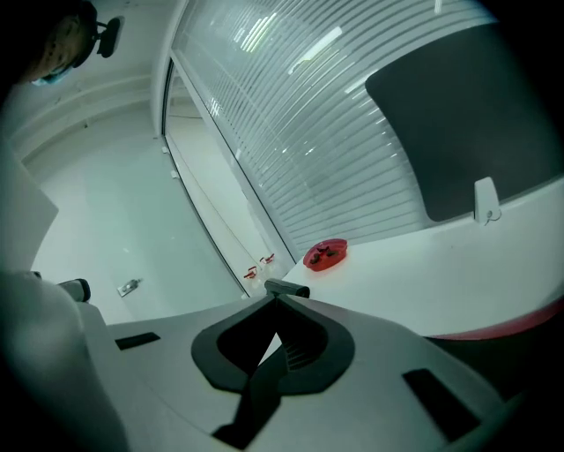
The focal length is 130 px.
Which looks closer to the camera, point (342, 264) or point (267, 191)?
point (342, 264)

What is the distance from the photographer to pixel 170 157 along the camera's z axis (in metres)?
1.067

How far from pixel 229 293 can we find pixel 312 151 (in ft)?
4.211

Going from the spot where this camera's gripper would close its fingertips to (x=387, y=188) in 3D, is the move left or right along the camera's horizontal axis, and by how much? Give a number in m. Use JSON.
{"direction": "right", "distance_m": 0.207}

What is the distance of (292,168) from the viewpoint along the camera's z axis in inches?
12.57

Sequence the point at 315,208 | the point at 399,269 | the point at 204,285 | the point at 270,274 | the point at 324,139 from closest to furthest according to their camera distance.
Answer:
the point at 399,269
the point at 324,139
the point at 315,208
the point at 204,285
the point at 270,274

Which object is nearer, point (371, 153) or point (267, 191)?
point (371, 153)

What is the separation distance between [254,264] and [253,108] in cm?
153.0

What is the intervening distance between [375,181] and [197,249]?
128.2 centimetres

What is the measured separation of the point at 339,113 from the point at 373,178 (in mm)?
141

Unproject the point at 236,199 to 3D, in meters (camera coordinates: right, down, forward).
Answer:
(-0.581, -0.345, 1.711)

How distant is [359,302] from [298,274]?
0.175 metres

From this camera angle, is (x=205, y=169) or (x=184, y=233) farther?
(x=205, y=169)

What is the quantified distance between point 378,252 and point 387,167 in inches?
6.08

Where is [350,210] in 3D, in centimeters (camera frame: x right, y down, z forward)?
(15.5, -3.3, 27.1)

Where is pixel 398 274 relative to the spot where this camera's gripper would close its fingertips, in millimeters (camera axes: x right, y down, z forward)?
(167, 13, 31)

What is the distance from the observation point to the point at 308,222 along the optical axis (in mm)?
360

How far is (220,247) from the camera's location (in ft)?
3.937

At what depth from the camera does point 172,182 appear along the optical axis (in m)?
1.043

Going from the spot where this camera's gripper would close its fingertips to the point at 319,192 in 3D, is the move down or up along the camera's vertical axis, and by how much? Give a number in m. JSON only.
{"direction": "up", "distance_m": 0.131}

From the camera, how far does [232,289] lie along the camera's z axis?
1142 millimetres

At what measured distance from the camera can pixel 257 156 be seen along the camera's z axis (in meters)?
0.371

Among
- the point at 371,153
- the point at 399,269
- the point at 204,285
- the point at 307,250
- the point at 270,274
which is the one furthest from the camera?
the point at 270,274

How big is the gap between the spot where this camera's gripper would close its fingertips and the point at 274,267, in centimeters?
145.6

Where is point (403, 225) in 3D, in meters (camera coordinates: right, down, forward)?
(0.240, 0.000, 0.204)

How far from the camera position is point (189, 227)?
1.063 metres

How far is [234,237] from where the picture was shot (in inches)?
61.79
